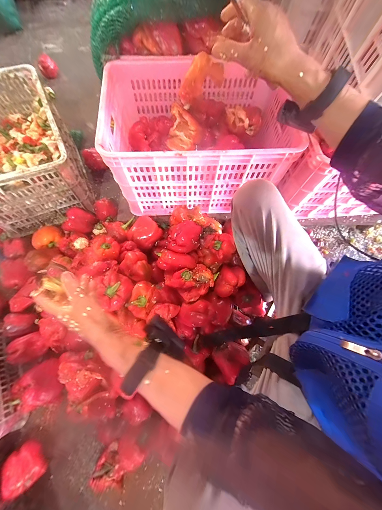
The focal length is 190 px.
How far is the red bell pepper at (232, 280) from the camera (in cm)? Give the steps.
Endpoints: (214, 282), (245, 281)
Real span ≈ 9.6 cm
Span in pixels = sqrt((245 - 214)^2 + (282 - 281)^2) = 31 px
Depth = focal length * real span / span in pixels = 190 * 9.6 / 31 = 58.8 cm
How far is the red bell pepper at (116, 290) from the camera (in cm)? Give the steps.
Endpoints: (100, 275), (120, 309)
Real span ≈ 10.6 cm
Span in pixels = sqrt((120 - 100)^2 + (309 - 275)^2) = 39 px
Depth = focal length * real span / span in pixels = 190 * 10.6 / 39 = 51.6 cm
